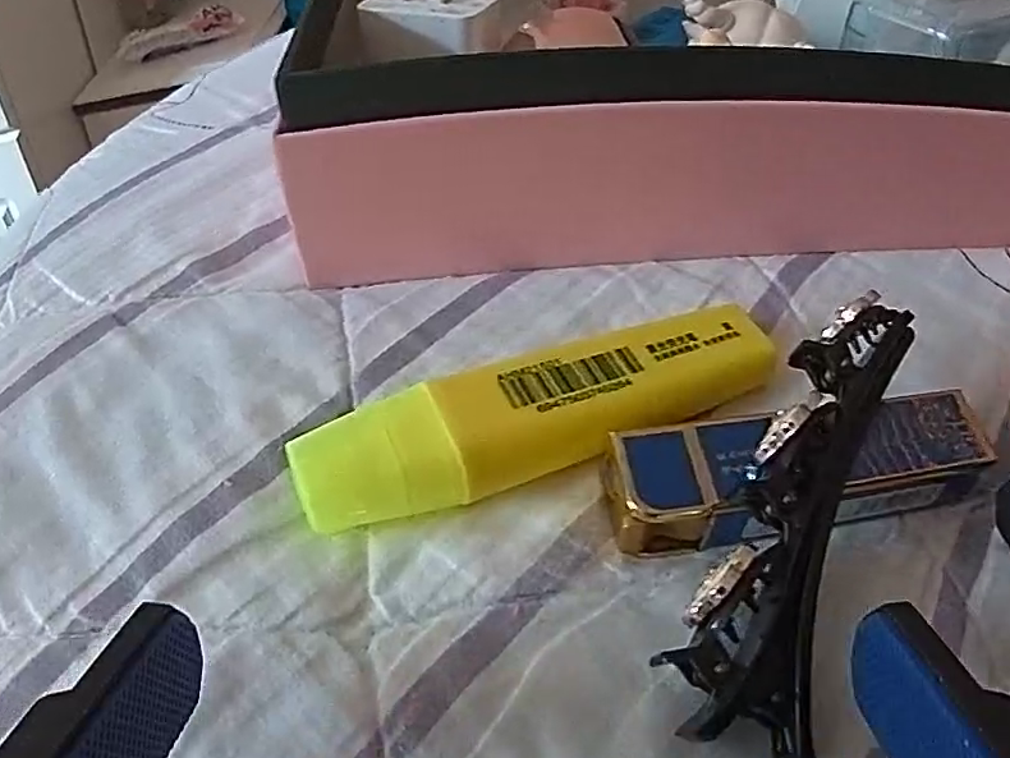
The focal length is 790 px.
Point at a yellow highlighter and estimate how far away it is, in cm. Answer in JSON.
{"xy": [463, 437], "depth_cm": 14.4}
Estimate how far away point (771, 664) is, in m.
0.111
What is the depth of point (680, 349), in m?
0.163
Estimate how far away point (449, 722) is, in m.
0.119
